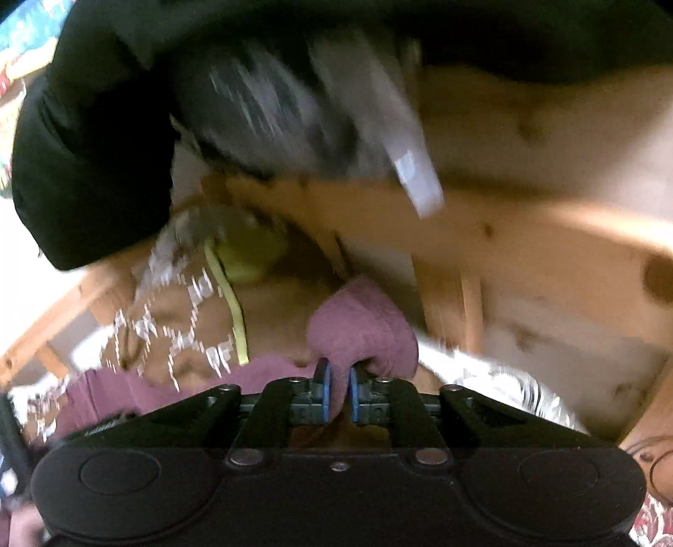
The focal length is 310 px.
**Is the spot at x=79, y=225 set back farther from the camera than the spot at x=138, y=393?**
no

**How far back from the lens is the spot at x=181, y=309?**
0.294 metres

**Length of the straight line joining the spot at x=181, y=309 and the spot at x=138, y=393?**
0.112 metres

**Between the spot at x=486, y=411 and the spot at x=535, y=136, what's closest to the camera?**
the spot at x=486, y=411

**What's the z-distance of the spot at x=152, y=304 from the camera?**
0.299 metres

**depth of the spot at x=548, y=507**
0.034 metres

